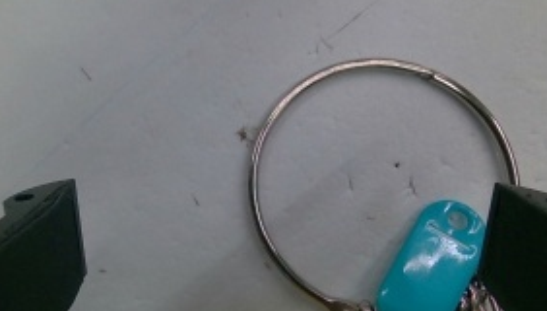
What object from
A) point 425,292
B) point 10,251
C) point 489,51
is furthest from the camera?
point 489,51

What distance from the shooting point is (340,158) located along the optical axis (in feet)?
0.47

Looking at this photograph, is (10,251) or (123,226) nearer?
(10,251)

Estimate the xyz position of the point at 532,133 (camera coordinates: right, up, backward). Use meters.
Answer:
(0.087, 0.007, -0.150)

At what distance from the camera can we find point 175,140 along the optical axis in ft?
0.45

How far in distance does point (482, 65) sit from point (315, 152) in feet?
0.21

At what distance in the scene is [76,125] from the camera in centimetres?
13.5

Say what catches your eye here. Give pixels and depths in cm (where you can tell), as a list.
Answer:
- turquoise tag [431,269]: 13.1 cm
- key ring [385,179]

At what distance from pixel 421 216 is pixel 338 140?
1.42 inches

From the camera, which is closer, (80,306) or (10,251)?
(10,251)

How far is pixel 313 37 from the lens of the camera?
0.14m

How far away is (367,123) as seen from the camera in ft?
0.47

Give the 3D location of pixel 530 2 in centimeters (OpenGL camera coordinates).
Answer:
(8.7, 5.2, -15.3)

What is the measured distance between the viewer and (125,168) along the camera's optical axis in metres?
0.14

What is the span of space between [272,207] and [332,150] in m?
0.03

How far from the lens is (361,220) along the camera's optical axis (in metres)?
0.14

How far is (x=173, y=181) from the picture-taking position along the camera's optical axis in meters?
0.14

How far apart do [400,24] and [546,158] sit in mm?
67
